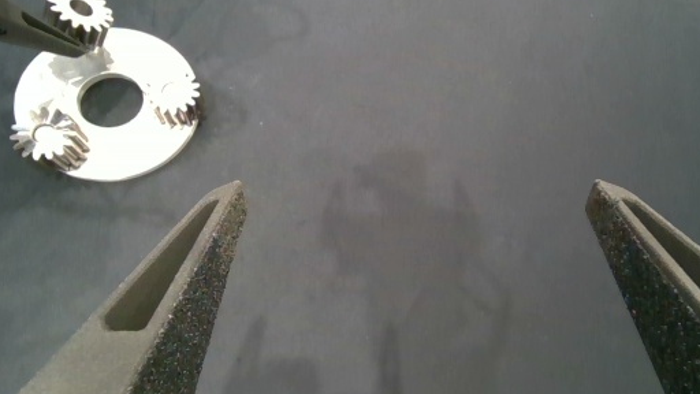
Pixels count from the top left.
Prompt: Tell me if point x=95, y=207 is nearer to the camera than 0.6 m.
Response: Yes

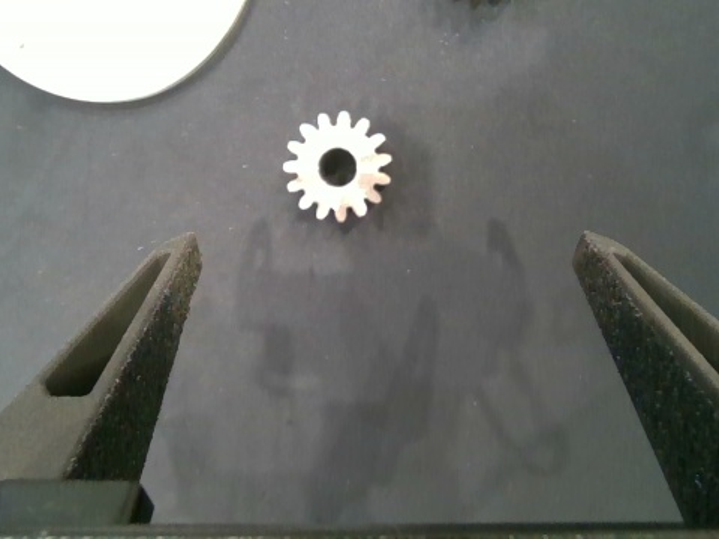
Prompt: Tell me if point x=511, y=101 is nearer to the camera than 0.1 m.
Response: No

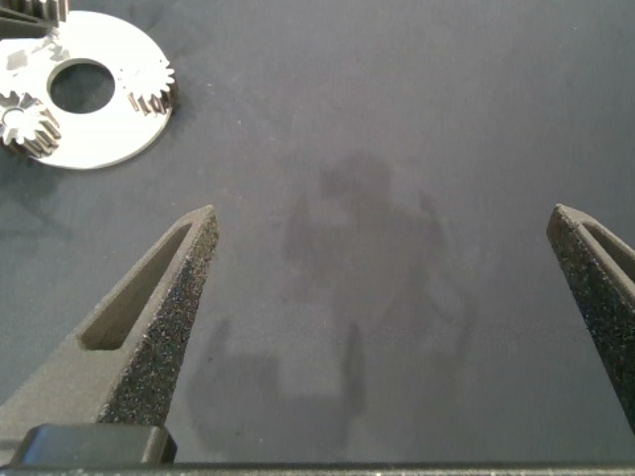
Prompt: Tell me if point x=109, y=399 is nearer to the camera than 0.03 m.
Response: No

